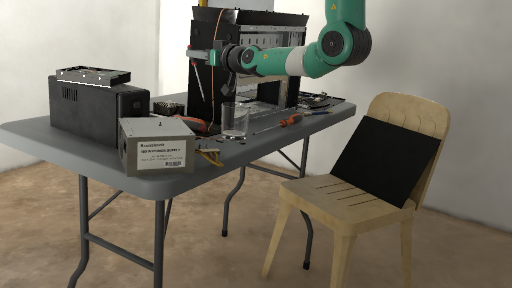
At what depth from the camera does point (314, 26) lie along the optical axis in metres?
2.883

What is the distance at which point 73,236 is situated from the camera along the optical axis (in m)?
2.089

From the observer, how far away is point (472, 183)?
8.465 feet

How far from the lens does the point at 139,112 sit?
107.7 cm

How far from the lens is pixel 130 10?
10.741 feet

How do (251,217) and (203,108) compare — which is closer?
(203,108)

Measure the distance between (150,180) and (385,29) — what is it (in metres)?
2.136

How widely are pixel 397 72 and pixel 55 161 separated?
2.135 m

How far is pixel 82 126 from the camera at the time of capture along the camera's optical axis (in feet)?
3.669

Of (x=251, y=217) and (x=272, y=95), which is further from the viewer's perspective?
(x=251, y=217)

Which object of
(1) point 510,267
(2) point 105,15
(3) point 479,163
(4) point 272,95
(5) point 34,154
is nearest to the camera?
(5) point 34,154

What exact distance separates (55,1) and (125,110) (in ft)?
6.932

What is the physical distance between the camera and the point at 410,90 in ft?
8.705

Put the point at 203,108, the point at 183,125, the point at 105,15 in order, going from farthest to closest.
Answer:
1. the point at 105,15
2. the point at 203,108
3. the point at 183,125

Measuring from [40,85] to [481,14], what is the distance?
259.8cm

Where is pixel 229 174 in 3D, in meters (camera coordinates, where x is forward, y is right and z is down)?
(3.018, -0.178, 0.205)

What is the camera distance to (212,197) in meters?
2.640

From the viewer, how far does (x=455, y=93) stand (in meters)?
2.528

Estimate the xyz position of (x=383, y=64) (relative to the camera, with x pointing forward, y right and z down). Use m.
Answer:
(2.704, 0.769, -0.479)

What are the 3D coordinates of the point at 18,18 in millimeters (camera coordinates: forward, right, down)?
(2588, -1371, -724)

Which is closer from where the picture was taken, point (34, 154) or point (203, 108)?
point (34, 154)

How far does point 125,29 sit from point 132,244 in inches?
71.43

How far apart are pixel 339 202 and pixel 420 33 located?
1.385m
